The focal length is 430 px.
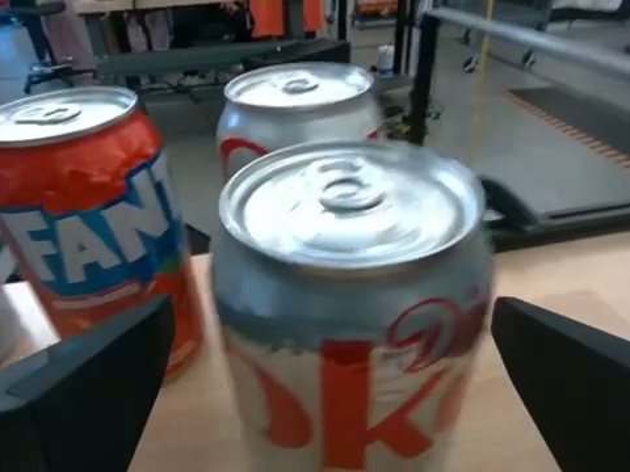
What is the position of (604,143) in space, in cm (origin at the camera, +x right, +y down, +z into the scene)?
(165.0, -52.8, 248.6)

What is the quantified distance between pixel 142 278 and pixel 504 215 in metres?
0.286

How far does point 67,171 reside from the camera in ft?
0.435

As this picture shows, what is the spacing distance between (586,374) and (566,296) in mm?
260

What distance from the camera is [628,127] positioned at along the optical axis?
8.719 ft

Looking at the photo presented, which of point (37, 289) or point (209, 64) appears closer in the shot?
point (37, 289)

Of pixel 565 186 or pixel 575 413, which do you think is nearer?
pixel 575 413

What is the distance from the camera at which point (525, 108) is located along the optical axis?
3.001 meters

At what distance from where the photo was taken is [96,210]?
14.0 cm

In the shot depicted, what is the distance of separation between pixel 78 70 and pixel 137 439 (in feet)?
13.218

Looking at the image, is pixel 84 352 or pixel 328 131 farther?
pixel 328 131

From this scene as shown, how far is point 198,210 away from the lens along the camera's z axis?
6.999 feet

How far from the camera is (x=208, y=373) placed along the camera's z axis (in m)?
0.204

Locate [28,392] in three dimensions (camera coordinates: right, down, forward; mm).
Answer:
(-40, 22, 57)

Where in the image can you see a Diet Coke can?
(352, 308)

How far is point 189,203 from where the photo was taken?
2180mm

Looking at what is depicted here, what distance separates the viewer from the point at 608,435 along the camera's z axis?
7.6 centimetres

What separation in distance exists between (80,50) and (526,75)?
11.919 ft
